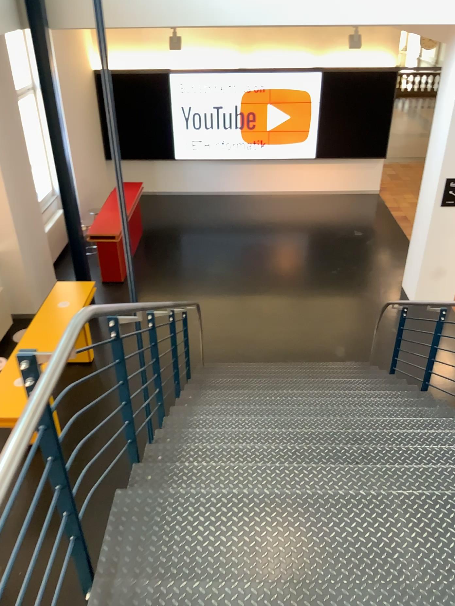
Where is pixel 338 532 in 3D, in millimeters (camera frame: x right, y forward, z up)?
(421, 2009, -873)

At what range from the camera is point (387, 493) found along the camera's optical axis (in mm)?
2246

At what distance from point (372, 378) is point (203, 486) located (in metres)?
2.98

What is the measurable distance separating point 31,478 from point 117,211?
1692 mm

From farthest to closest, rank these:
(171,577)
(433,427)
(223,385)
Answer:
1. (223,385)
2. (433,427)
3. (171,577)

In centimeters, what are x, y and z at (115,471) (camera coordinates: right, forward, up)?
(-52, 244, -78)

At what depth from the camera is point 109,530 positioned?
2.04 meters

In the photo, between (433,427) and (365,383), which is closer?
(433,427)

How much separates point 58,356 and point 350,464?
1763mm

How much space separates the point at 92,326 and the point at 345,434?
1658 mm

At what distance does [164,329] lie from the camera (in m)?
3.90

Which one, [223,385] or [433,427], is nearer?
[433,427]

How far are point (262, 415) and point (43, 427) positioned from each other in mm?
2211

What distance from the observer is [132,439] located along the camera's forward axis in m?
2.72

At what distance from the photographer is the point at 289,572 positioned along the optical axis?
6.16 ft

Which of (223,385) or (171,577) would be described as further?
(223,385)

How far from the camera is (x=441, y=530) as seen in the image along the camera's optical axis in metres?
2.03

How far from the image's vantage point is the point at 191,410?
12.3ft

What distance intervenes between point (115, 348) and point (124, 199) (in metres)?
0.85

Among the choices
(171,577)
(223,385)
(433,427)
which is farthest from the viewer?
(223,385)

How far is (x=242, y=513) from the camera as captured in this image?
212 centimetres

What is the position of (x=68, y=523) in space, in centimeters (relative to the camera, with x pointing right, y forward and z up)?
(-54, 179, -74)

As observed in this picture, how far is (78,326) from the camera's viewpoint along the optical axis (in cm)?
155
